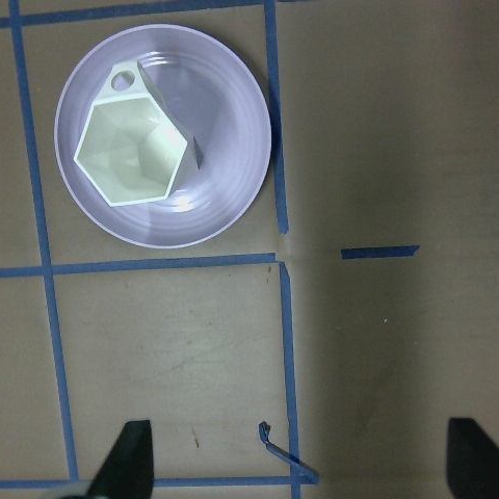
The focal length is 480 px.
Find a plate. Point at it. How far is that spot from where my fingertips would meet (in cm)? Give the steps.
Where the fingertips would meet: at (302, 424), depth ≈ 16.0 cm
Plate: at (212, 94), depth ≈ 43.9 cm
Ahead = object depth − fingertip depth = 43.9 − 16.0 = 27.9 cm
Right of the fingertips ≈ -6.0 cm
Down from the fingertips ≈ -20.1 cm
Total distance = √(ahead² + right² + down²) = √(27.9² + (-6.0)² + (-20.1)²) = 34.9 cm
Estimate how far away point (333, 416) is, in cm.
48.7
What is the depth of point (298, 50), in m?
0.43
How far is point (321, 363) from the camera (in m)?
0.48
